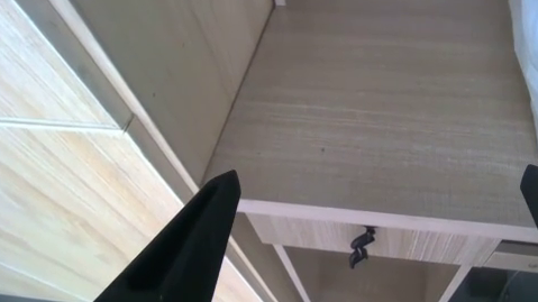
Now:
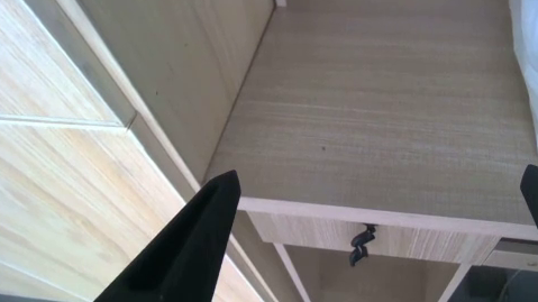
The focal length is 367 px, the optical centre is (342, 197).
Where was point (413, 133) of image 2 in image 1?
[414, 134]
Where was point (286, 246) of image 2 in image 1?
[286, 247]
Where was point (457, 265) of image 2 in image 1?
[458, 266]
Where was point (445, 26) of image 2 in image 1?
[446, 25]
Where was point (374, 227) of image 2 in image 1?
[374, 229]
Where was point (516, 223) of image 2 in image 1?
[517, 226]
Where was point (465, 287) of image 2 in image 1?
[465, 288]
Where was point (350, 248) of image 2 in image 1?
[350, 250]
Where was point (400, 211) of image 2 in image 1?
[400, 214]
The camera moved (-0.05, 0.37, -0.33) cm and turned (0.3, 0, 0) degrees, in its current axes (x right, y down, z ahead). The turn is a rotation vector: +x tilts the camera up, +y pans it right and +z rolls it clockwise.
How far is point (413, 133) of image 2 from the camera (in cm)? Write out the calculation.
Match in image 1: (414, 134)
Lens distortion: small
Corrected for the turn = (414, 134) rotated by (-0.3, 0, 0) degrees = (414, 136)
Shift in y = 136 - 133 = 3 px, too small to triangulate
Depth by eye: about 39.0 cm
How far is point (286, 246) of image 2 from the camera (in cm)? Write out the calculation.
Match in image 1: (286, 247)
Lens distortion: small
Corrected for the turn = (286, 247) rotated by (-0.3, 0, 0) degrees = (286, 249)
Shift in y = 249 - 246 = 3 px, too small to triangulate
Depth by eye: about 55.8 cm
